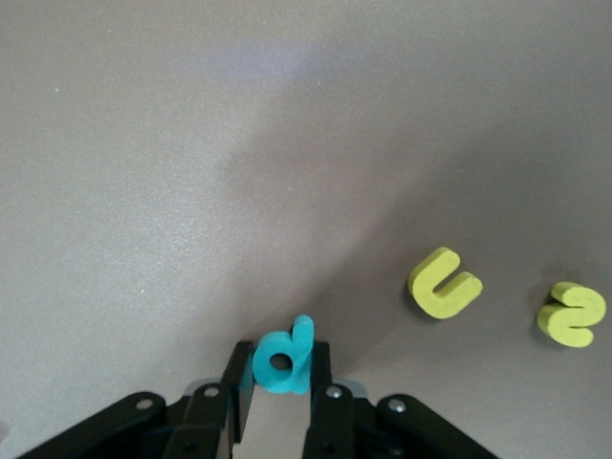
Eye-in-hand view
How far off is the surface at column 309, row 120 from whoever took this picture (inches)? 5.7
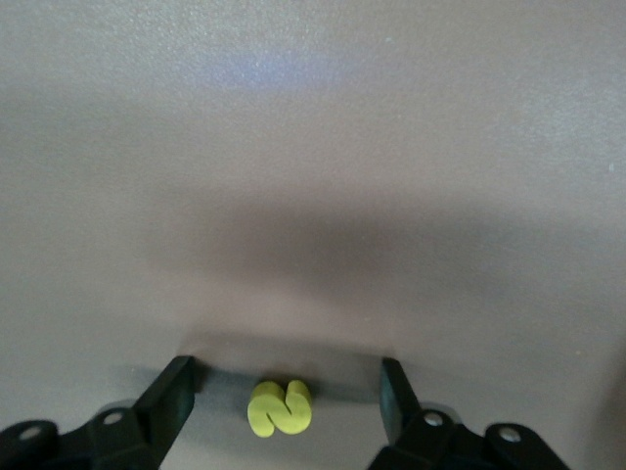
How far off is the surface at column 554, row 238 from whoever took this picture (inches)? 5.3
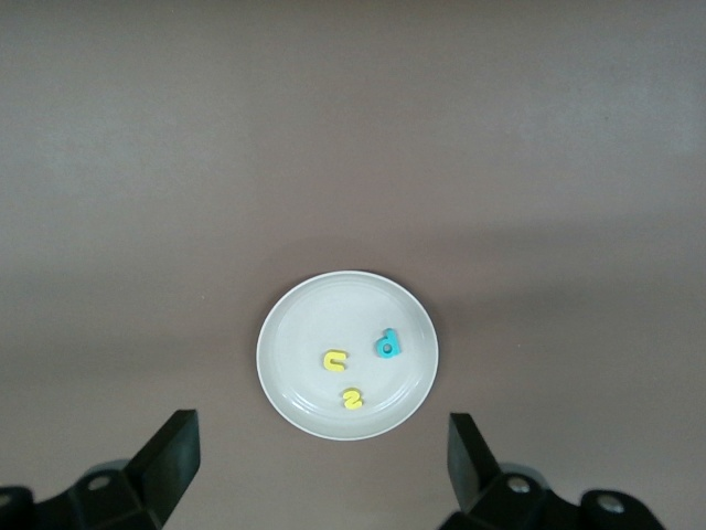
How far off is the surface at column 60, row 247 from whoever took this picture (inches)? 17.7
